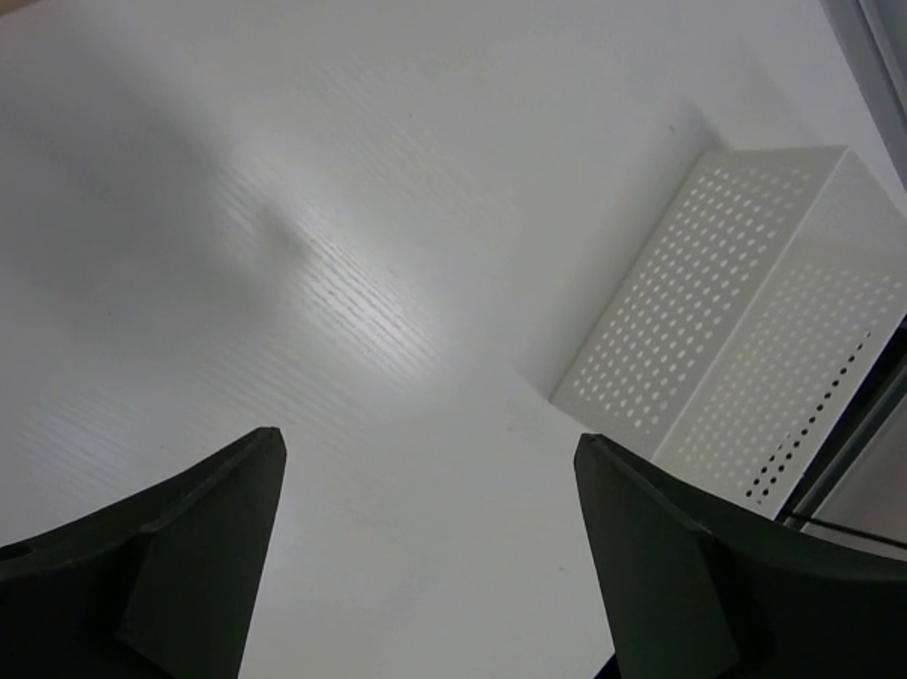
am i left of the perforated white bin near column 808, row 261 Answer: yes
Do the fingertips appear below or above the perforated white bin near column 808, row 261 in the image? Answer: below
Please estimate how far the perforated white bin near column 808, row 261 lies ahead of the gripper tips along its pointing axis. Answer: around 251 millimeters
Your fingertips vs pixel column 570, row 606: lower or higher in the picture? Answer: higher
